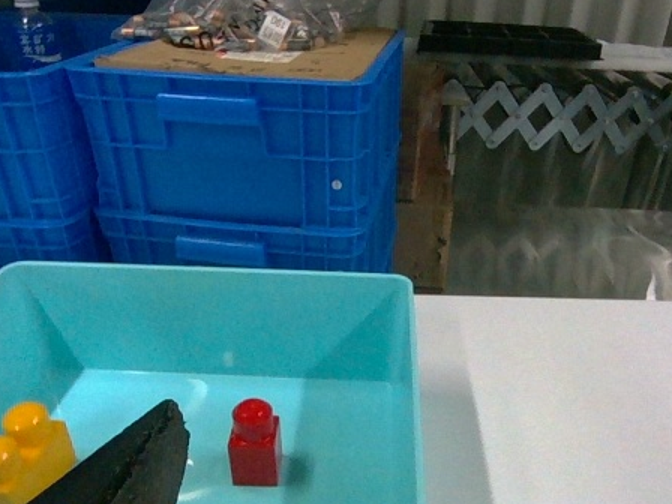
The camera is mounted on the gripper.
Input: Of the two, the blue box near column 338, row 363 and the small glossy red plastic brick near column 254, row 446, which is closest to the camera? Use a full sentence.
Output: Between the blue box near column 338, row 363 and the small glossy red plastic brick near column 254, row 446, the one closer to the camera is the small glossy red plastic brick.
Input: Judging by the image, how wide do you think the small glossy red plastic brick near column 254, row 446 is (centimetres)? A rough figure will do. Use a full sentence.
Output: The small glossy red plastic brick near column 254, row 446 has a width of 3 cm.
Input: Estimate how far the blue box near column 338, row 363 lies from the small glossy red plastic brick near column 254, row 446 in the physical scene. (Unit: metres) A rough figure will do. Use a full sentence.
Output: Going straight from the small glossy red plastic brick near column 254, row 446 to the blue box near column 338, row 363 covers 0.13 m.
